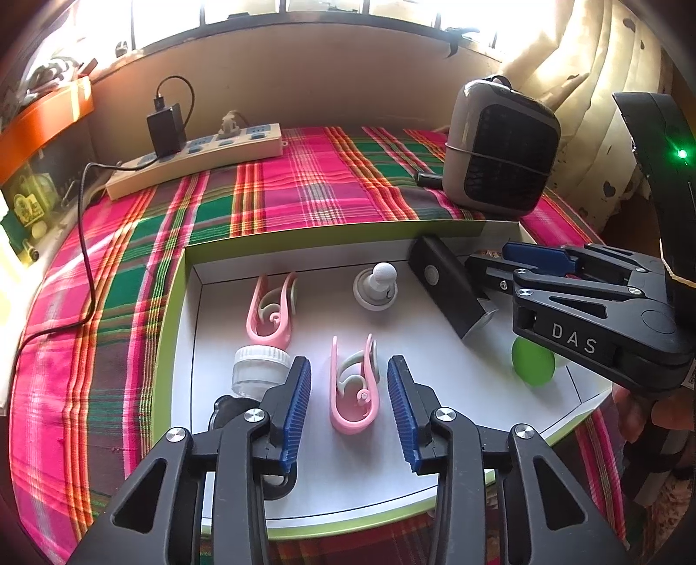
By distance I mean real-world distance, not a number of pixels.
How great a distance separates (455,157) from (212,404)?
0.26m

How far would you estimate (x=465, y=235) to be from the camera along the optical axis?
175 millimetres

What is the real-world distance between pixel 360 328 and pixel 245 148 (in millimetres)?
260

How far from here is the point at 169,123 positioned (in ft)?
0.72

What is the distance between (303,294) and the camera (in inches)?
6.31

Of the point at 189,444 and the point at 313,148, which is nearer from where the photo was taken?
the point at 189,444

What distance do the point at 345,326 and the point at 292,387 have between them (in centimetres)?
6.1

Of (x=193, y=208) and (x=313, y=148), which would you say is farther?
(x=313, y=148)

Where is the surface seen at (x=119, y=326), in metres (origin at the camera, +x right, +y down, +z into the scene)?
(-0.159, 0.022, 0.136)

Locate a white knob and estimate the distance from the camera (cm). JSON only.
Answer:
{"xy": [378, 285], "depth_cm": 14.2}

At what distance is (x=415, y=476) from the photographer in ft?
0.33

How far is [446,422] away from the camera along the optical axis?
0.242 ft

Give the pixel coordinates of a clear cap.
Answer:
(257, 367)

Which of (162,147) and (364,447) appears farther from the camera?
(162,147)

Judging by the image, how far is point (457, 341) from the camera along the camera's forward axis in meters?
0.15

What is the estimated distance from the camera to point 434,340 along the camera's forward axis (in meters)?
0.15

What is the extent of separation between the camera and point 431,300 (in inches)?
6.49

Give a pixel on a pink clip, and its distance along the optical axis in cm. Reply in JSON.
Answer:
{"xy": [353, 387], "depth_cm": 11.6}

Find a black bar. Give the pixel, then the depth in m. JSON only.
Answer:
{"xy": [448, 287], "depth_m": 0.147}

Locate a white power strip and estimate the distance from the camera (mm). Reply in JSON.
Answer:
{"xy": [196, 161], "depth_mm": 257}

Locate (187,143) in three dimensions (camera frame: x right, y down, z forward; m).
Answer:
(-0.221, -0.209, 0.278)

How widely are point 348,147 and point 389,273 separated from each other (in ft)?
0.86
